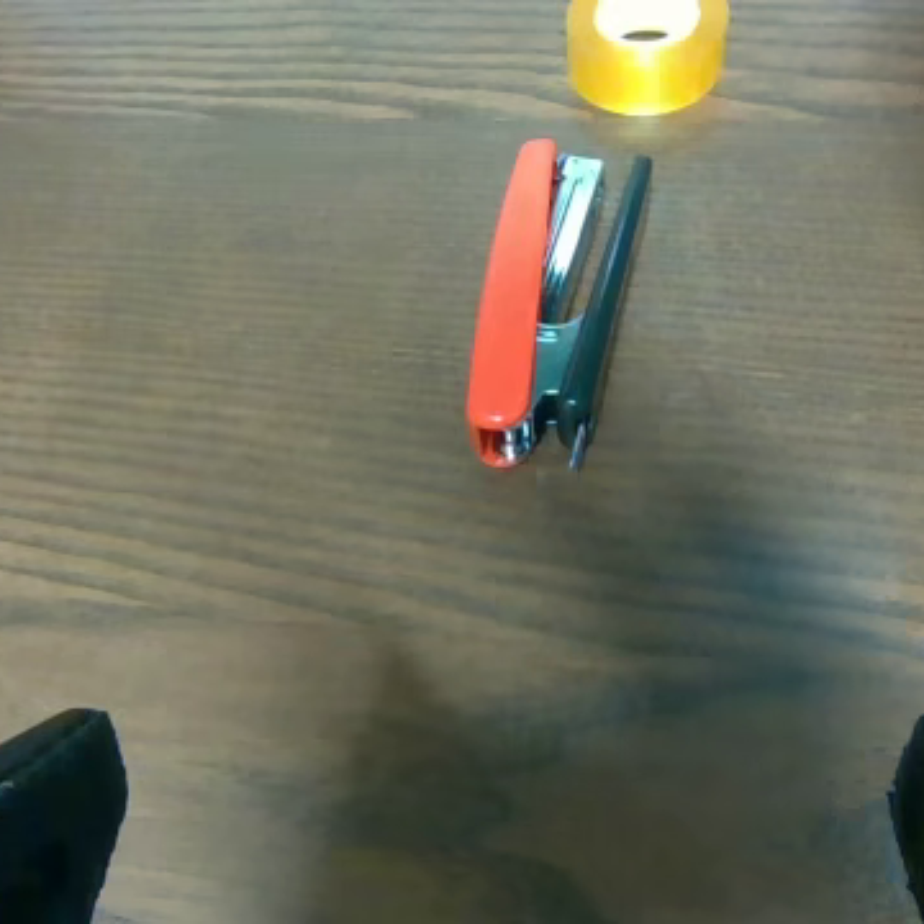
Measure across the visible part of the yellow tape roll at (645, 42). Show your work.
Physical span ≈ 5.0 cm
Edges: (568, 57), (722, 57)
Apparent span = 722 − 568 = 154 px
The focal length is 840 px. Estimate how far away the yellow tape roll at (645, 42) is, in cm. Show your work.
Distance from the camera = focal length × physical span ÷ apparent span = 840 × 5.0 ÷ 154 = 27.3 cm
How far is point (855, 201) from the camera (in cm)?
24.6
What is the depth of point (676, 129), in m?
0.27
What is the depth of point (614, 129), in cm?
27.2
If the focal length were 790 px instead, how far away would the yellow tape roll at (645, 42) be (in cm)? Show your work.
Distance from the camera = focal length × physical span ÷ apparent span = 790 × 5.0 ÷ 154 = 25.6 cm
